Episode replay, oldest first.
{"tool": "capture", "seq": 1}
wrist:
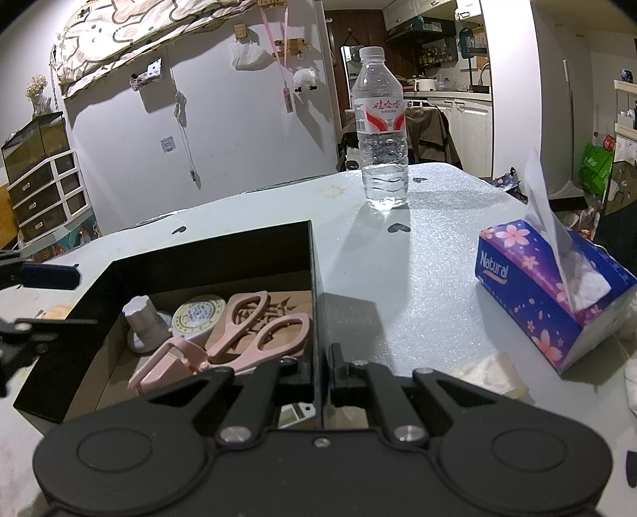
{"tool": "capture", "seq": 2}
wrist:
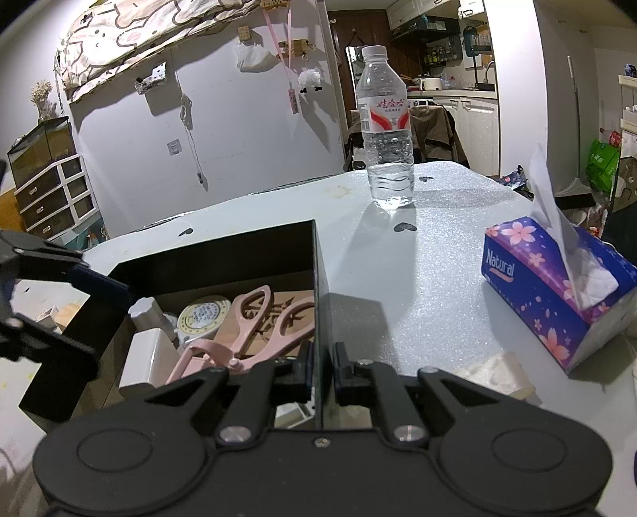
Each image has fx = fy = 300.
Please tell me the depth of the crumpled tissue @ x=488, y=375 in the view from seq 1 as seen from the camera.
approximately 0.144 metres
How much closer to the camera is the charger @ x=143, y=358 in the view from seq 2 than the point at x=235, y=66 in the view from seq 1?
0.696 metres
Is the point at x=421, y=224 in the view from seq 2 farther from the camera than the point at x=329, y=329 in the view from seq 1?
yes
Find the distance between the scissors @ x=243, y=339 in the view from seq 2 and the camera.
approximately 0.186 metres
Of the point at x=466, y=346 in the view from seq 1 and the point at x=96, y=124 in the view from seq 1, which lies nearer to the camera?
the point at x=466, y=346 in the view from seq 1
